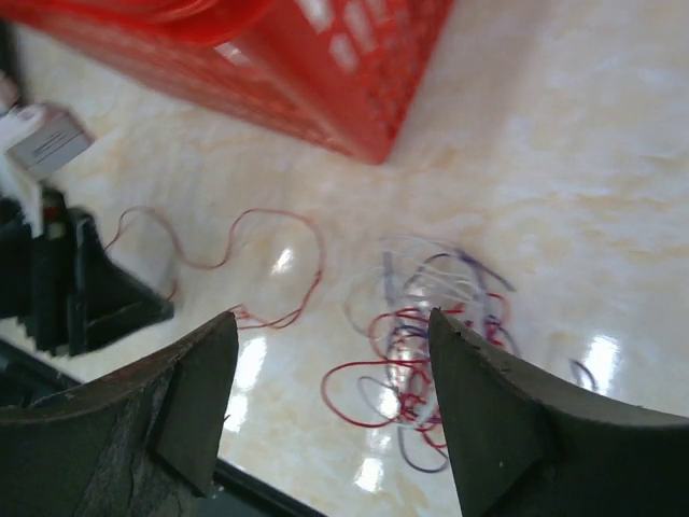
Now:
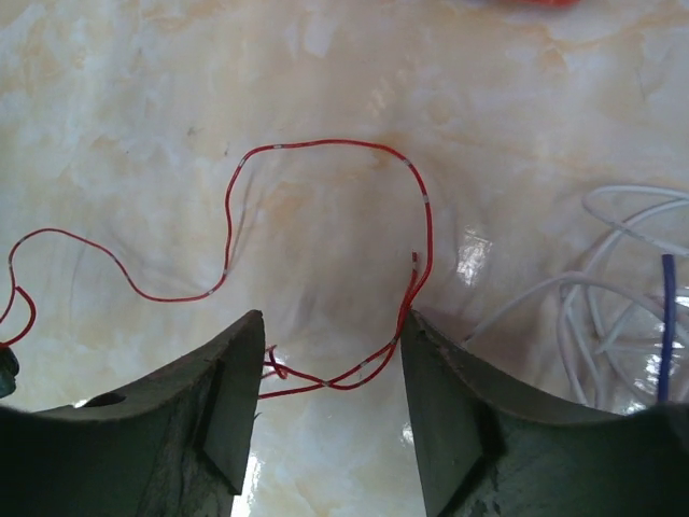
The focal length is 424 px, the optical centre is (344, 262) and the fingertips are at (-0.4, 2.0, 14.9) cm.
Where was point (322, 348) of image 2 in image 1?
[270, 307]
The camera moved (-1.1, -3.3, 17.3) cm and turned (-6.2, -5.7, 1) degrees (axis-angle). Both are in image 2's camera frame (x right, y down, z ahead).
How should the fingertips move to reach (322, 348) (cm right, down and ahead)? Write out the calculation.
Same point in image 1: (270, 307)
Lens distortion: small
Corrected for the turn = (270, 307) rotated by (6.2, 5.7, -1) degrees = (314, 262)
Parallax in y = 262 − 348 = -86 px
Pixels from centre = 262 − 262 = 0 px
Depth = (focal length × move down − pixels from centre × move ahead) / parallax = (424 × (-3.3) − 0 × 17.3) / (-86) = (-1399.2 − 0) / (-86) = -1399.2 / (-86) = 16.3 cm
Right of the camera = (x − centre x) × depth / focal length = (322 − 344) × 16.3 / 424 = -0.8 cm
Down from the camera = (y − centre y) × depth / focal length = (348 − 262) × 16.3 / 424 = 3.3 cm
Offset = (right, down, depth) − fingertips = (-0.8, 3.3, 16.3) − (-0.4, 2.0, 14.9) = (-0.4, 1.3, 1.4) cm
Between the fingers? no
